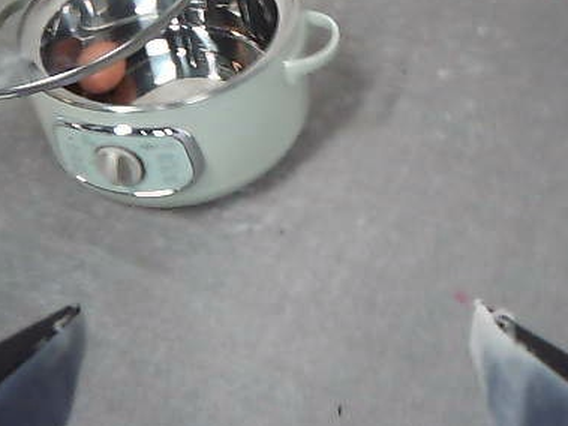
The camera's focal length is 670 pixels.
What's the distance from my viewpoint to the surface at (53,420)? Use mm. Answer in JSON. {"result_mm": 114}
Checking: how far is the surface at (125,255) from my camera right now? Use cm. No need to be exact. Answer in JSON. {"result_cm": 58}
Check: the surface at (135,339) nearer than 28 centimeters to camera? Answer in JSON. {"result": false}
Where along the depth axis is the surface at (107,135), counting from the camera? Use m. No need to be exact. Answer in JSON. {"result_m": 0.51}
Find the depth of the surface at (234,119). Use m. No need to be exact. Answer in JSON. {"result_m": 0.53}
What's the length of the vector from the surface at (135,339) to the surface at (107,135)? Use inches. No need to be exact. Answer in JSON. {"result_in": 6}
